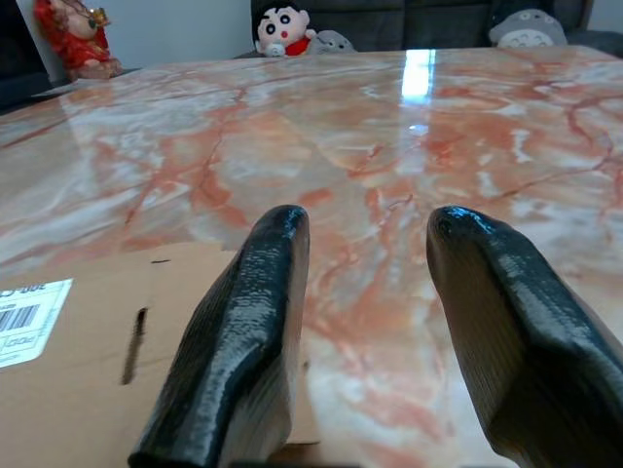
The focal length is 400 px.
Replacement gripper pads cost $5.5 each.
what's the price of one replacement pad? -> One replacement pad costs $5.5.
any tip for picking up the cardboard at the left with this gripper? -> Grip an edge, squeeze gently
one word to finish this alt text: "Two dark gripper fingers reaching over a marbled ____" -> Table
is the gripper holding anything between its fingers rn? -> No, nothing held
Is it the case that the box at pixel (x=87, y=322) lies farther from the camera than the spot at pixel (x=324, y=451)? Return a boolean. -> True
depth of the spot at pixel (x=375, y=109)
Answer in centimetres. -> 44.0cm
The spot at pixel (x=140, y=166) is how far from the box at pixel (x=87, y=322)? Answer in centimetres. -> 21.2cm
